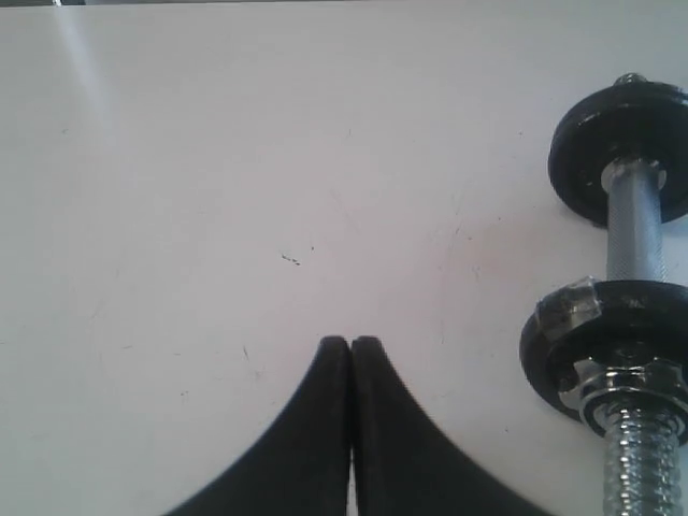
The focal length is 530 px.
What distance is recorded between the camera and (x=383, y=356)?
10.2 centimetres

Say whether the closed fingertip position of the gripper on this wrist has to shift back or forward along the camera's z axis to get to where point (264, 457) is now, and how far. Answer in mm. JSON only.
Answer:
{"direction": "back", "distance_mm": 48}

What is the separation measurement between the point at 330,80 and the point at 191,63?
142 millimetres

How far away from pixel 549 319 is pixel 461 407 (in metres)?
0.064

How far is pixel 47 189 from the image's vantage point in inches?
14.54

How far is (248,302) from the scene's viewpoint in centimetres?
29.1

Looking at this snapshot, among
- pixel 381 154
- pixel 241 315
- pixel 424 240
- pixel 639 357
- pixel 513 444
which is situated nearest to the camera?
pixel 639 357

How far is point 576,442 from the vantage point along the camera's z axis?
9.16 inches

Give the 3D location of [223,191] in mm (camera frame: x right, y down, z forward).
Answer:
(-82, -29, 366)

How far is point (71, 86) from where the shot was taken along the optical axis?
0.488 m

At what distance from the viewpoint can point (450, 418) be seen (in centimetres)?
24.0

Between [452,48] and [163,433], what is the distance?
18.24 inches

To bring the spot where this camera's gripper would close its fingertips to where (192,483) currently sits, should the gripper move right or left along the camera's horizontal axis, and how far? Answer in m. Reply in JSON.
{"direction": "left", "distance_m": 0.063}

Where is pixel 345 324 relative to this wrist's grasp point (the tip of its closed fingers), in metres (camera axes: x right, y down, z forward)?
(0.000, 0.016, 0.160)

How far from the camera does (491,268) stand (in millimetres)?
311

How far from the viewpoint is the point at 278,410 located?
244 mm

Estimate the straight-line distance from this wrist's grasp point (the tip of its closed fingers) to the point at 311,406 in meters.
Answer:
0.035

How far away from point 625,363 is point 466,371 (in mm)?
78

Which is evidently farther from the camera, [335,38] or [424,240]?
[335,38]

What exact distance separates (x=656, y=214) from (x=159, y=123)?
1.185ft

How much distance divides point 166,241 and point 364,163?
15.2 cm

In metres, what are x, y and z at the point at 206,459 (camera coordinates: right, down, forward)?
(-0.058, 0.096, 0.227)

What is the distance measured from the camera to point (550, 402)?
0.782ft

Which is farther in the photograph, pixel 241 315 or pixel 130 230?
pixel 130 230

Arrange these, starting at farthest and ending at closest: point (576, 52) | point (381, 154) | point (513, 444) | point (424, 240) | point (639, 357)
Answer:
point (576, 52), point (381, 154), point (424, 240), point (513, 444), point (639, 357)

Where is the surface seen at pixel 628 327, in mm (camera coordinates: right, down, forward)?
(103, 34, 193)

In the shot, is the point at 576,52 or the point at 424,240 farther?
the point at 576,52
